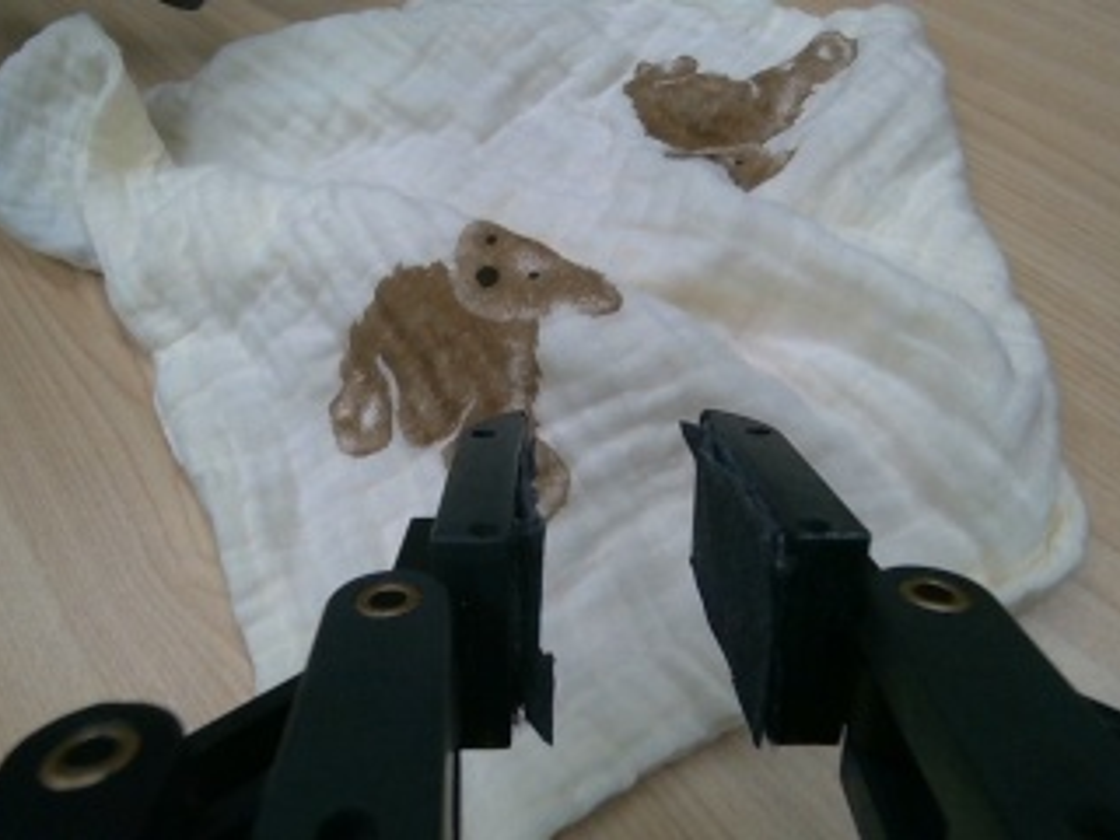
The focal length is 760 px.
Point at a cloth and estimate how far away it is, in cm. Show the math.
Location: (309, 180)
Edge pixels: (192, 483), (948, 108)
Size in the image = √((948 - 192)² + (483 - 108)²) = 844 px
Physical size ≈ 22.4 cm
Distance from the camera = focal length × physical size / size in the image = 760 × 22.4 / 844 = 20.2 cm
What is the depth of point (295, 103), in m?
0.246
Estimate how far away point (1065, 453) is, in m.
0.160
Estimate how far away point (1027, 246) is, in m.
0.189
